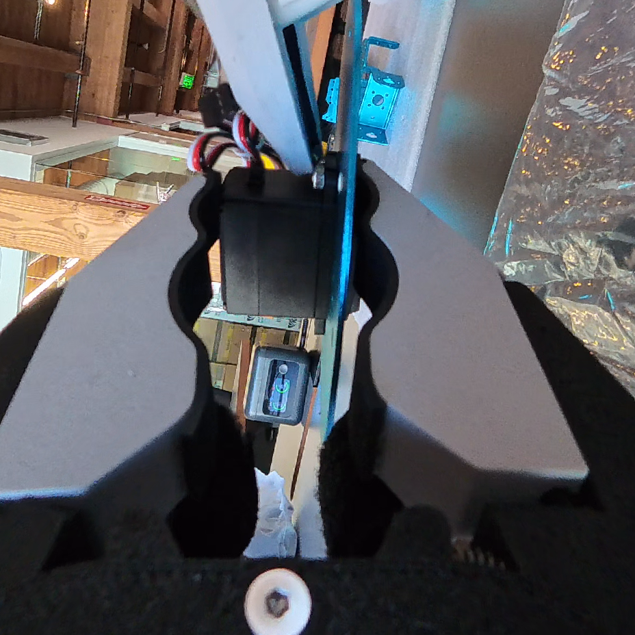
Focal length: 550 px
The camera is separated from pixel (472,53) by 26.1 cm.
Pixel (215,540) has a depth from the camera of 9.9 cm.
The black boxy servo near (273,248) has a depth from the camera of 14.6 cm.
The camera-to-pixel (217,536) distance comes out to 9.9 cm.
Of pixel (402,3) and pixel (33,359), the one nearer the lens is pixel (33,359).
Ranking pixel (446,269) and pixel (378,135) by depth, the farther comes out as pixel (378,135).
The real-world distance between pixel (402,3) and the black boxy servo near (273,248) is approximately 34.6 cm.
